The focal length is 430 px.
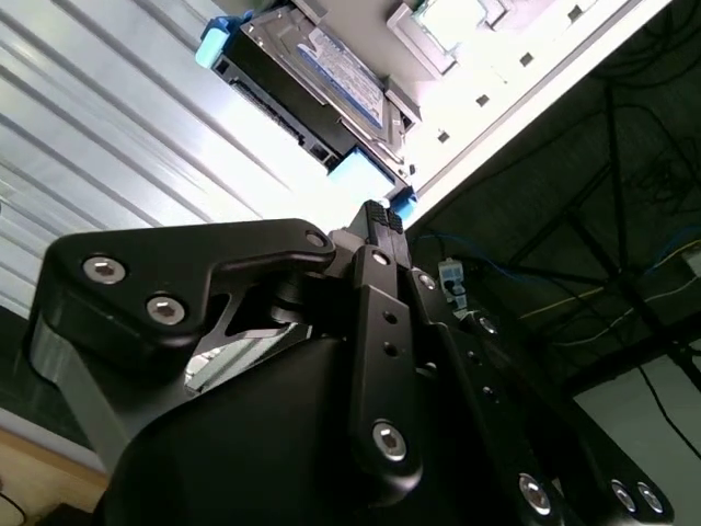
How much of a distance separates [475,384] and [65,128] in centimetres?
40.5

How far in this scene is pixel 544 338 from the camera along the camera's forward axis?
1.513 m

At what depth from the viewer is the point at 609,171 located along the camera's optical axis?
1.182 meters

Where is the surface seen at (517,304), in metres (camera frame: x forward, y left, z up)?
(1.431, -0.558, -0.143)

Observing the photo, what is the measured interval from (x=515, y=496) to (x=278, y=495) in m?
0.035

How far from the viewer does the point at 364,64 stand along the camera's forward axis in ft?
1.003

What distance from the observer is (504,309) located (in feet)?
4.689

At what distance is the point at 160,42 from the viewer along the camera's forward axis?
0.320 meters

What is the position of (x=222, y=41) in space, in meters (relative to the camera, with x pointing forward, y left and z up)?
(0.169, 0.050, 0.086)

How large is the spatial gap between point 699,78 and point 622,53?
21.0 cm

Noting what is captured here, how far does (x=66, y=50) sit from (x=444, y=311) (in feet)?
1.194

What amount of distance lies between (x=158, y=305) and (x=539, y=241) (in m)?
1.360

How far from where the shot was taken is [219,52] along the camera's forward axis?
174 millimetres

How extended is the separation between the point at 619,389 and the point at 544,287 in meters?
0.468

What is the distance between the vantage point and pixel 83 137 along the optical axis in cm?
36.4

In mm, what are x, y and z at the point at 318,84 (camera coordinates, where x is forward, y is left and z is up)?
(196, 14, 80)

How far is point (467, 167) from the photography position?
36.0cm

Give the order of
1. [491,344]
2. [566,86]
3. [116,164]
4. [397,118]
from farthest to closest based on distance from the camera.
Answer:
[116,164]
[566,86]
[397,118]
[491,344]

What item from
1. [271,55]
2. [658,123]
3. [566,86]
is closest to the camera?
[271,55]

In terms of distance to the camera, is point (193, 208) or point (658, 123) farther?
point (658, 123)

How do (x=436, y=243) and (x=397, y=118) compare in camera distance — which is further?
(x=436, y=243)

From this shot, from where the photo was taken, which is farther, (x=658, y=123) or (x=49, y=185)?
(x=658, y=123)

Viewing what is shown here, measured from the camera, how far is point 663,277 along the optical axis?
1.364 metres
